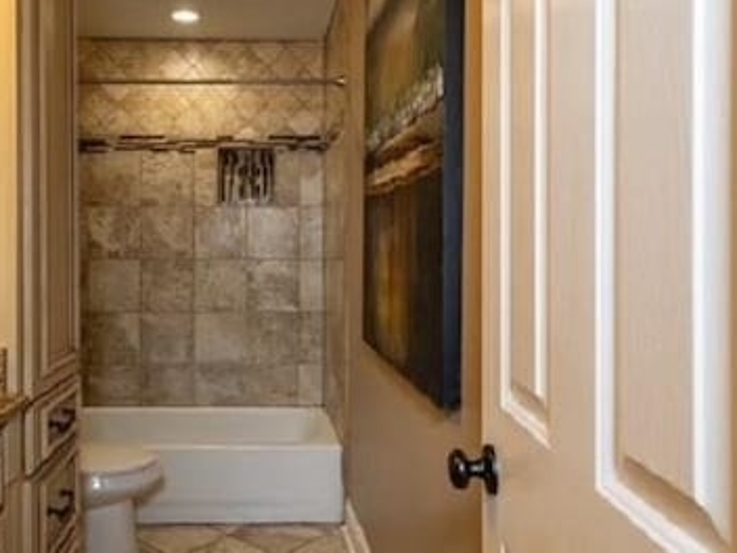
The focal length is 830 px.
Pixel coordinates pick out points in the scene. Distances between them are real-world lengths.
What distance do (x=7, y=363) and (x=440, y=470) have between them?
0.95 metres

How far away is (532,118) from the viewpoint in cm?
91

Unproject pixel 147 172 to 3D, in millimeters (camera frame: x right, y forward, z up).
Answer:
(-1113, 4056, 523)

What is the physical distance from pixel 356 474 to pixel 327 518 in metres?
0.43

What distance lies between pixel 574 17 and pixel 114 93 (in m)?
3.65

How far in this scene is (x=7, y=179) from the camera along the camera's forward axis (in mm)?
1666

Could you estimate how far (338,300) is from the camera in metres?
3.67

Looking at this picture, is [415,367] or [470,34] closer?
[470,34]

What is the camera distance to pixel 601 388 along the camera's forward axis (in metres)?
0.72

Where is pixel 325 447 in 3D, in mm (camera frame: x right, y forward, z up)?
(-185, 3486, -715)

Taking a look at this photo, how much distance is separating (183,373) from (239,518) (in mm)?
948

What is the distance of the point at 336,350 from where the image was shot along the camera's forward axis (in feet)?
12.2

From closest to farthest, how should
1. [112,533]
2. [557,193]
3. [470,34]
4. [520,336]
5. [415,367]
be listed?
1. [557,193]
2. [520,336]
3. [470,34]
4. [415,367]
5. [112,533]

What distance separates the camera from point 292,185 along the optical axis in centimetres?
416

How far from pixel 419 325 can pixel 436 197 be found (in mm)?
317

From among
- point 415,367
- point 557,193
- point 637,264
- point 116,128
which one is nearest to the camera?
point 637,264

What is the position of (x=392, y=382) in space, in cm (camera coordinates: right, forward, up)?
(6, 238, -30)

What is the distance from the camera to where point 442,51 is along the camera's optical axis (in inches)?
63.1

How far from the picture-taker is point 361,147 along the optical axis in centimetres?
290

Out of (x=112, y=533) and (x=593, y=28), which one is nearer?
(x=593, y=28)

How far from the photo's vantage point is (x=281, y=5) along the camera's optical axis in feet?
11.7

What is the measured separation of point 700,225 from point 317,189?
367 centimetres

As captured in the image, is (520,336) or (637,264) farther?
(520,336)
